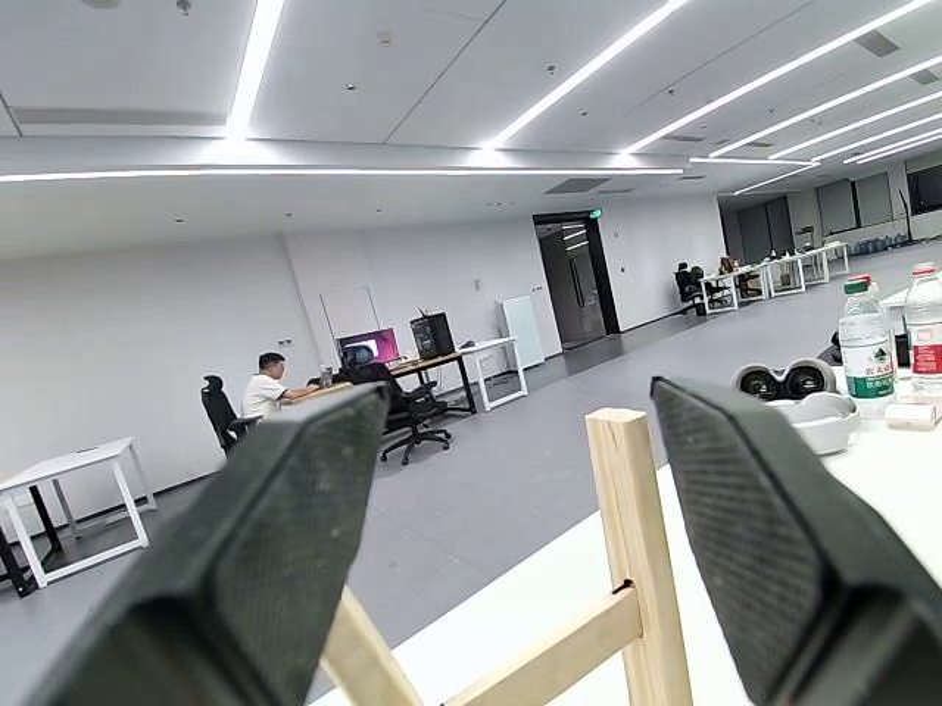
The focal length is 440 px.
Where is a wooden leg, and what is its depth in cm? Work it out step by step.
Pixel: (620, 441)
Endpoints: (609, 563), (669, 553)
Size in the image = √((669 − 609)² + (563 − 553)²) = 61 px
True size ≈ 3.0 cm
Distance from the camera = focal length × true size ÷ size in the image = 440 × 3.0 ÷ 61 = 21.6 cm
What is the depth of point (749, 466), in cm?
6.5
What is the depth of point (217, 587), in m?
0.049
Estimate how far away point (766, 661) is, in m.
0.065
